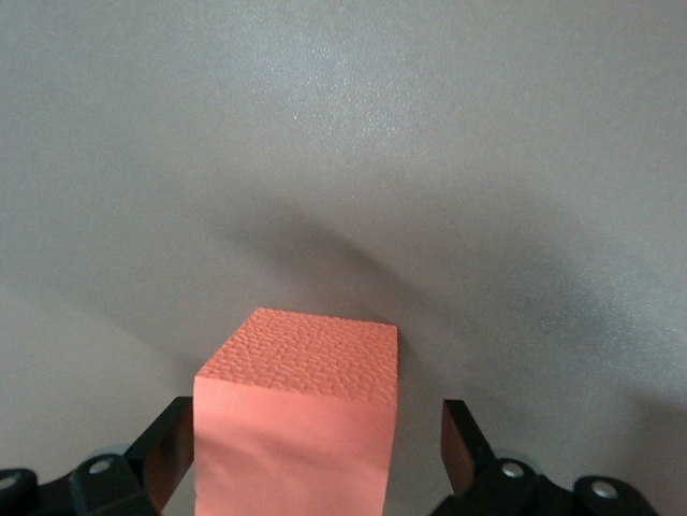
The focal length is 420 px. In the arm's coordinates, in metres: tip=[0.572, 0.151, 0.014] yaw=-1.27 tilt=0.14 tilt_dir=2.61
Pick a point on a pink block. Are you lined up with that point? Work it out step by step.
Pink block: pixel (294, 398)
Spot straight below the gripper: (320, 420)
Error right in the picture ≈ 0.000 m
Error up in the picture ≈ 0.029 m
Picture right, in the arm's axes = (cos(yaw), sin(yaw)) = (cos(-1.27), sin(-1.27)) = (0.296, -0.955)
Picture up, in the arm's axes = (-sin(yaw), cos(yaw)) = (0.955, 0.296)
Move = error right * picture right + error up * picture up = 0.000 * (0.296, -0.955) + 0.029 * (0.955, 0.296) = (0.028, 0.009) m
Goal = tip + move = (0.572, 0.151) + (0.028, 0.009) = (0.600, 0.160) m
Length of the move = sqrt(0.028^2 + 0.009^2) = 0.029 m
Lined up (within 0.02 m)? 0.029 >= 0.02, so no
